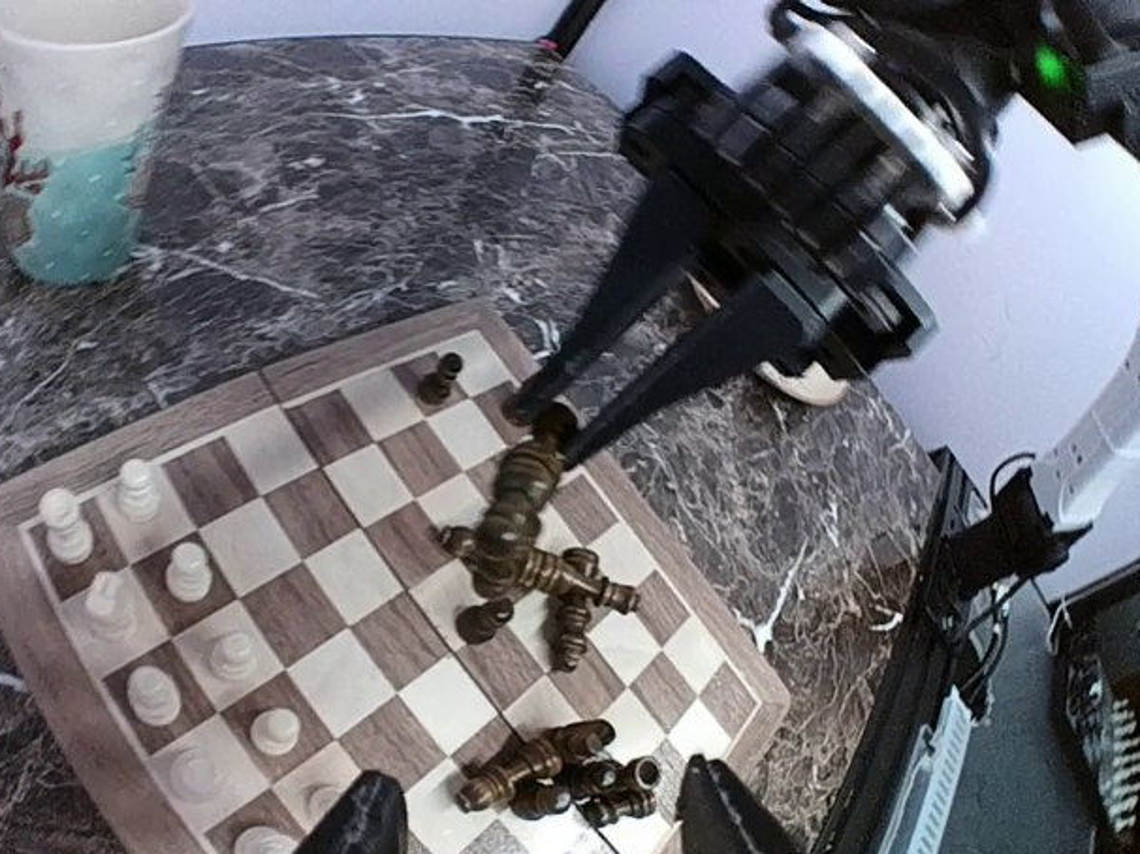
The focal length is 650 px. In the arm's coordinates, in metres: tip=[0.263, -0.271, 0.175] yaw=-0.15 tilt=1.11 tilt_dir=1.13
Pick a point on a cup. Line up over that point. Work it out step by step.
Cup: at (83, 70)
Spot straight below the gripper: (330, 816)
Error right in the image ~ -0.167 m
Error up in the image ~ 0.198 m
Image right, in the arm's axes = (cos(yaw), sin(yaw)) = (cos(-0.15), sin(-0.15)) = (0.989, -0.149)
Image up, in the arm's axes = (-sin(yaw), cos(yaw)) = (0.149, 0.989)
Move = error right * image right + error up * image up = -0.167 * (0.989, -0.149) + 0.198 * (0.149, 0.989) = (-0.136, 0.221) m
Target = tip + move = (0.263, -0.271) + (-0.136, 0.221) = (0.127, -0.050) m
Distance to move = sqrt((-0.136)**2 + 0.221**2) = 0.259 m
Lined up already (within 0.02 m)? 0.259 >= 0.02, so no
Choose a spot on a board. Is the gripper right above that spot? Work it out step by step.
Board: at (309, 471)
Spot straight below the gripper: (330, 816)
Error right in the image ~ -0.031 m
Error up in the image ~ 0.131 m
Image right, in the arm's axes = (cos(yaw), sin(yaw)) = (cos(-0.15), sin(-0.15)) = (0.989, -0.149)
Image up, in the arm's axes = (-sin(yaw), cos(yaw)) = (0.149, 0.989)
Move = error right * image right + error up * image up = -0.031 * (0.989, -0.149) + 0.131 * (0.149, 0.989) = (-0.011, 0.134) m
Target = tip + move = (0.263, -0.271) + (-0.011, 0.134) = (0.252, -0.137) m
Distance to move = sqrt((-0.011)**2 + 0.134**2) = 0.134 m
Lined up (within 0.02 m)? 0.134 >= 0.02, so no
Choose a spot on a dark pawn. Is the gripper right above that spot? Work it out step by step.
Dark pawn: at (480, 621)
Spot straight below the gripper: (330, 816)
Error right in the image ~ 0.042 m
Error up in the image ~ 0.077 m
Image right, in the arm's axes = (cos(yaw), sin(yaw)) = (cos(-0.15), sin(-0.15)) = (0.989, -0.149)
Image up, in the arm's axes = (-sin(yaw), cos(yaw)) = (0.149, 0.989)
Move = error right * image right + error up * image up = 0.042 * (0.989, -0.149) + 0.077 * (0.149, 0.989) = (0.053, 0.070) m
Target = tip + move = (0.263, -0.271) + (0.053, 0.070) = (0.316, -0.201) m
Distance to move = sqrt(0.053**2 + 0.070**2) = 0.088 m
Lined up (within 0.02 m)? 0.088 >= 0.02, so no
